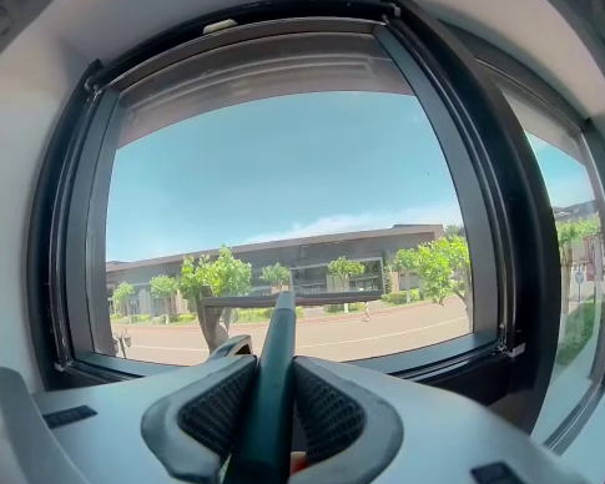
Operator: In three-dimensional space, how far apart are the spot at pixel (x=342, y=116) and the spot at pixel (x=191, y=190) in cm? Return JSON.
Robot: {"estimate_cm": 33.5}
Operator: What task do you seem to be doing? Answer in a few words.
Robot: Cleaning a window with a squeegee.
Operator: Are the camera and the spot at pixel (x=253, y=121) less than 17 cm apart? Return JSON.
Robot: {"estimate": false}
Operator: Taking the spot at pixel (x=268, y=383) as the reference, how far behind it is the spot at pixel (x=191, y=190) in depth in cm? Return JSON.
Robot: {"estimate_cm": 25.9}
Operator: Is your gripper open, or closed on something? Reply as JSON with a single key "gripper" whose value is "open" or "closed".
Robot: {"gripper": "closed"}
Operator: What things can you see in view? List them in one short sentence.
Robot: I can see a squeegee in my gripper, a dark-framed window, and trees, a road, a building and blue sky outside.
